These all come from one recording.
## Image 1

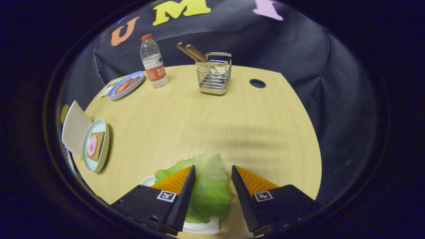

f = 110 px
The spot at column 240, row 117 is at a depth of 23.3 centimeters.
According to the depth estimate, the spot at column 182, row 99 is 28.0 centimeters from the camera.
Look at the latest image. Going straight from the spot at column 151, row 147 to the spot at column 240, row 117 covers 20.6 centimeters.
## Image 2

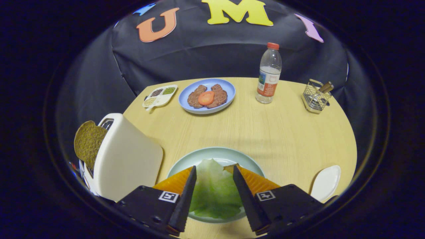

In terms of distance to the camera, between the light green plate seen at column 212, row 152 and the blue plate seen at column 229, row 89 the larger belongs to the blue plate.
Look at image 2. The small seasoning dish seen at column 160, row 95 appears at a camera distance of 42.7 centimeters.
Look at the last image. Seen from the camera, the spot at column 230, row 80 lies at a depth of 47.3 centimeters.
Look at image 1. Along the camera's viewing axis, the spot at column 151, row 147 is 18.6 centimeters out.
